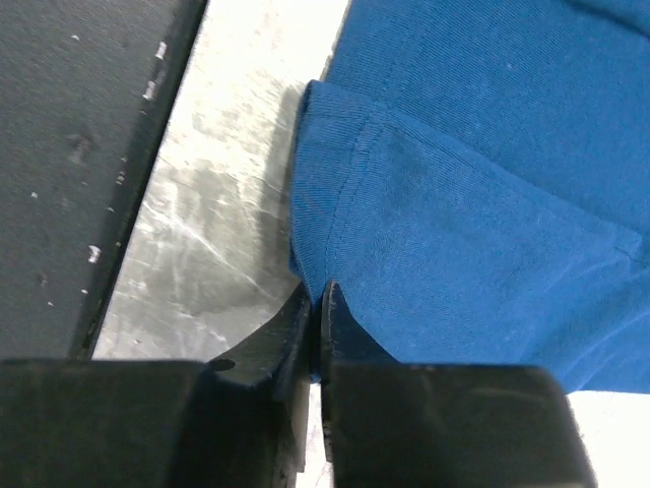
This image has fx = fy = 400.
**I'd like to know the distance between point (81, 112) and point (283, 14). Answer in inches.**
~2.4 in.

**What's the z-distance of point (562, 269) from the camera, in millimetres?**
~175 mm.

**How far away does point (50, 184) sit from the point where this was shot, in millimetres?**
~110 mm.

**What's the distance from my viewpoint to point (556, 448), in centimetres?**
~2.9 cm.

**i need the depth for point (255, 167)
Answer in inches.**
~5.0 in.

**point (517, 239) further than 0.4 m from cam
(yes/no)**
No.

